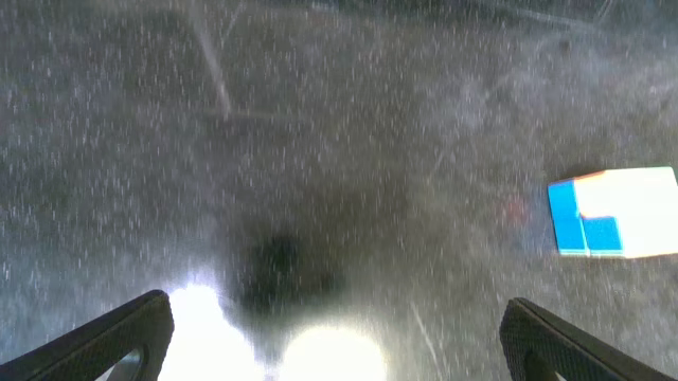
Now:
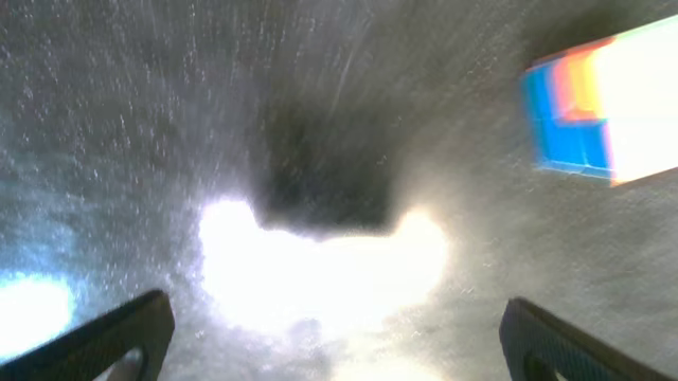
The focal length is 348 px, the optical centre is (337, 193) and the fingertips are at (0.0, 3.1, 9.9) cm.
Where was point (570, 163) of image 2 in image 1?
[577, 249]
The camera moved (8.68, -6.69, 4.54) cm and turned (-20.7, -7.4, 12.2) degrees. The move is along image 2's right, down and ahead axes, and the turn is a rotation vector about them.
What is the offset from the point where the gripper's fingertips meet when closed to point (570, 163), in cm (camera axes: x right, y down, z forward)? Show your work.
Match in image 1: (577, 249)
Lens distortion: small
Without the rotation = (577, 249) rotated by (20.7, 7.4, -12.2) degrees = (654, 56)
Parallax in y = 56 − 163 = -107 px
Pixels from centre = 56 − 193 = -137 px
Depth = (focal length × move down − pixels from centre × move ahead) / parallax = (348 × (-6.69) − (-137) × 4.54) / (-107) = (-2328.12 − (-621.98)) / (-107) = -1706.14 / (-107) = 15.9 cm
Right of the camera = (x − centre x) × depth / focal length = (570 − 337) × 15.9 / 348 = 10.6 cm
Down from the camera = (y − centre y) × depth / focal length = (163 − 193) × 15.9 / 348 = -1.4 cm
Offset = (right, down, depth) − fingertips = (10.6, -1.4, 15.9) − (0.0, 3.1, 9.9) = (10.6, -4.5, 6.0) cm
Between the fingers? no
